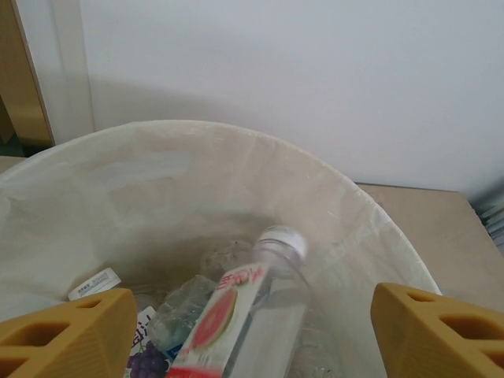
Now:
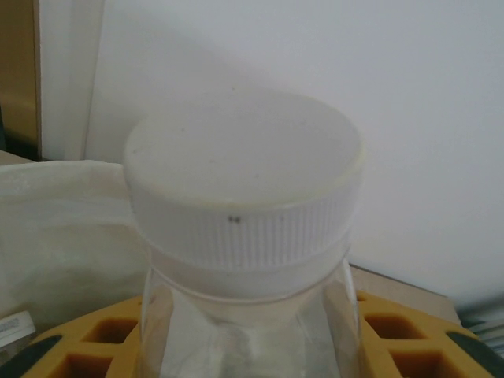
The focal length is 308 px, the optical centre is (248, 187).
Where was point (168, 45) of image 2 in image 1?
[148, 14]
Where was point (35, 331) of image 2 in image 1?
[121, 281]
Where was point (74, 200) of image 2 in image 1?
[128, 159]
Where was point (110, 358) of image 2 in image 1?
on the gripper
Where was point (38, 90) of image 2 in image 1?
[39, 92]
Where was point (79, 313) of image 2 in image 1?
[147, 266]
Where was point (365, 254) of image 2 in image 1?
[375, 170]
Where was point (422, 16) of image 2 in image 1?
out of view
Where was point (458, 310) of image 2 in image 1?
[471, 201]
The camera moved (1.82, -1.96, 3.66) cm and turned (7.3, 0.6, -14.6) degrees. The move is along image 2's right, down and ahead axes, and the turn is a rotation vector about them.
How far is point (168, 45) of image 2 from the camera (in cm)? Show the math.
In image 1: (148, 14)
Lens distortion: small
Without the rotation = (148, 14) rotated by (-7.3, -0.6, 14.6) degrees = (190, 43)
Disparity in x = 190 - 168 = 22 px
Pixels from centre = 190 - 248 = -58 px
Depth = (focal length · move right - pixels from centre · move ahead) / disparity = (308 · 1.82 - (-58) · 3.66) / 22 = (560.56 - (-212.28)) / 22 = 772.84 / 22 = 35.1 cm
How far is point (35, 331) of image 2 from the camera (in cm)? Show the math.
In image 1: (121, 281)
Lens distortion: small
Without the rotation = (121, 281) rotated by (-7.3, -0.6, 14.6) degrees = (86, 288)
Disparity in x = 86 - 35 = 51 px
Pixels from centre = 86 - 248 = -162 px
Depth = (focal length · move right - pixels from centre · move ahead) / disparity = (308 · 1.82 - (-162) · 3.66) / 51 = (560.56 - (-592.92)) / 51 = 1153.48 / 51 = 22.6 cm
